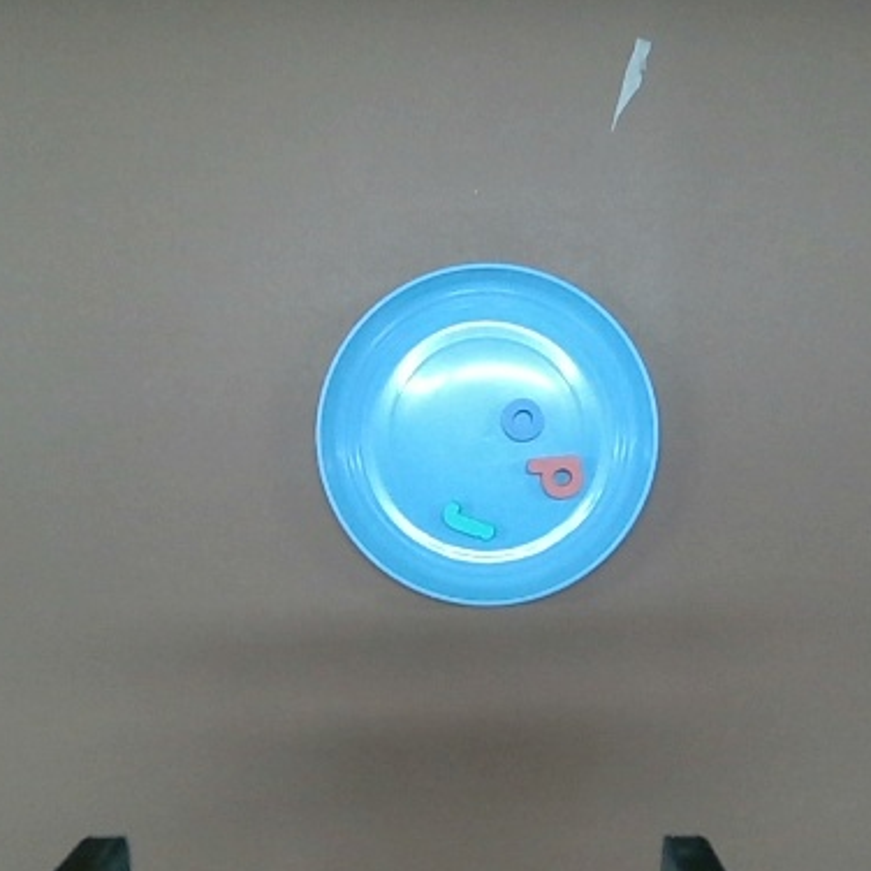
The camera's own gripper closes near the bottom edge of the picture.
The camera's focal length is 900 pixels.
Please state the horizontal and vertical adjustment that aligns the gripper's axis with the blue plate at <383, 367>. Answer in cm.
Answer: 3.4 left; 11.7 up
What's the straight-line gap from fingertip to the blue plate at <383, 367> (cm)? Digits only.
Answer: 40.0
